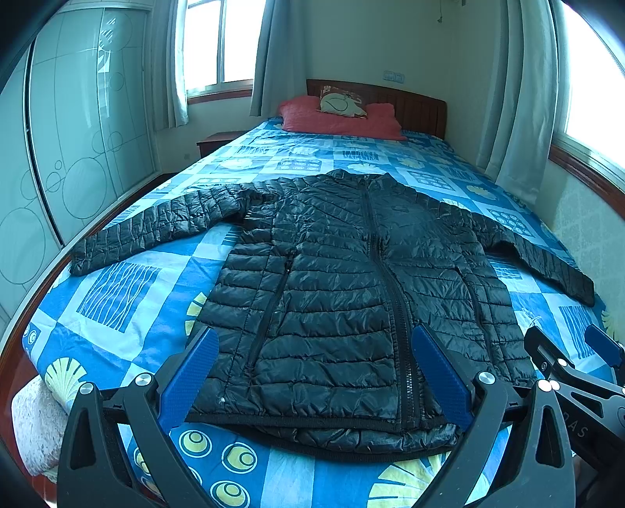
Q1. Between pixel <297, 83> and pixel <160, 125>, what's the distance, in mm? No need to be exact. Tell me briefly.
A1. Roughly 1405 millimetres in a straight line.

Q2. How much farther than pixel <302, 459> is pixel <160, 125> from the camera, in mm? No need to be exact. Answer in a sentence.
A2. My estimate is 1534 millimetres.

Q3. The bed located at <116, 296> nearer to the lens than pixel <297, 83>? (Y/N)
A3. Y

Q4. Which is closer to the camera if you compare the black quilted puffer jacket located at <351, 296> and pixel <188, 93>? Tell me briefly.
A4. the black quilted puffer jacket located at <351, 296>

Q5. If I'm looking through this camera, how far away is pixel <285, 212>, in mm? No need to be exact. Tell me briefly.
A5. Looks like 489 millimetres.

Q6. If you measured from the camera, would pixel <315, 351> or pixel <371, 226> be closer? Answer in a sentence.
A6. That's pixel <315, 351>.

